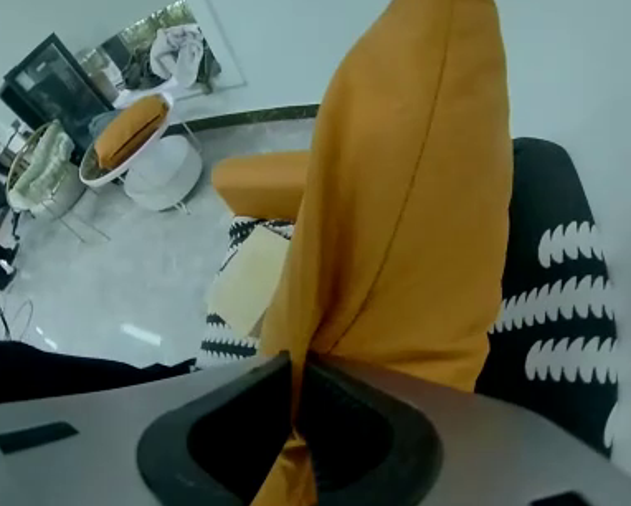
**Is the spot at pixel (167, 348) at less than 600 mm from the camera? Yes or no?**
no

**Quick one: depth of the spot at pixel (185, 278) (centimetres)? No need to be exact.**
Estimated at 107 cm.

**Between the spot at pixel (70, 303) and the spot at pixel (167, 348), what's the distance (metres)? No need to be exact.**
Straight line: 0.89 m.

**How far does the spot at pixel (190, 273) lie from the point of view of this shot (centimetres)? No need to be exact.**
About 107 cm from the camera.

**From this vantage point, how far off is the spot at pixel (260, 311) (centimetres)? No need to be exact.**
Its depth is about 50 cm.

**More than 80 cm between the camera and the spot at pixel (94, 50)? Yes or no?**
yes

